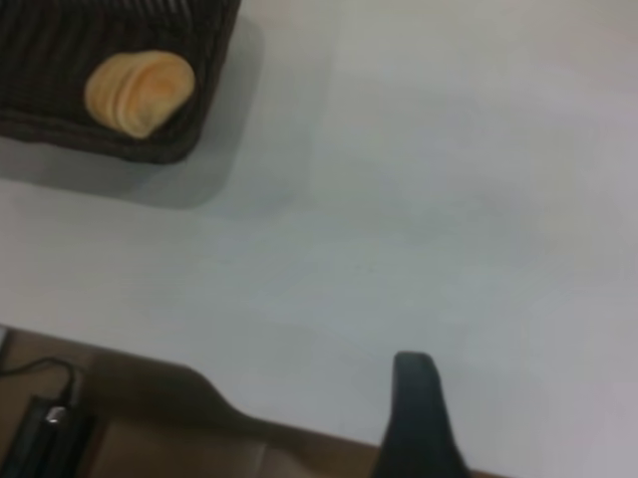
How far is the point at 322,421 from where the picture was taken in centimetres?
43.3

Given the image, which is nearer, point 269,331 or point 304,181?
point 269,331

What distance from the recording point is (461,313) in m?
0.460

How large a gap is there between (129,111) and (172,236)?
127mm

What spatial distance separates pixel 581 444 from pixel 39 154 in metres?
0.480

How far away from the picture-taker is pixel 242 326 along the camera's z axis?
0.459 metres

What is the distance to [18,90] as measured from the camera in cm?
53.1

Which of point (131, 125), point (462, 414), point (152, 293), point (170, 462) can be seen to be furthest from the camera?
point (170, 462)

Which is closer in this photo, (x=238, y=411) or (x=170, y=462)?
(x=238, y=411)

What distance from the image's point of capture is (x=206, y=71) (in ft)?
1.419

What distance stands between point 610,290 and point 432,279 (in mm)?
134

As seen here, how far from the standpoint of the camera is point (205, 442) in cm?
101.1

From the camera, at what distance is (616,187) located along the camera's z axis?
0.496m

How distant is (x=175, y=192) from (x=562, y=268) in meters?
0.314

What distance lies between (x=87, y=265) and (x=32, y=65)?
19.8cm

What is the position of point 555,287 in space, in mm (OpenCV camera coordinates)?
(185, 33, 466)

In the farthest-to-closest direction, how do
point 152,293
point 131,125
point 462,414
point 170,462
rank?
point 170,462 > point 152,293 > point 462,414 > point 131,125

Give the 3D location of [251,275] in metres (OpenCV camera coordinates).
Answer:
(-0.049, 0.024, 0.474)

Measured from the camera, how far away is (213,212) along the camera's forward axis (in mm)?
495

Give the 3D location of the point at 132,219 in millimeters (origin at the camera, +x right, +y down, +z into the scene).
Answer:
(-147, -20, 494)

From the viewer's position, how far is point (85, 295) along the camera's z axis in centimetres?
47.2

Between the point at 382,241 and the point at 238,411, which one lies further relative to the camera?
the point at 382,241

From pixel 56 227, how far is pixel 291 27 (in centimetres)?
27.3
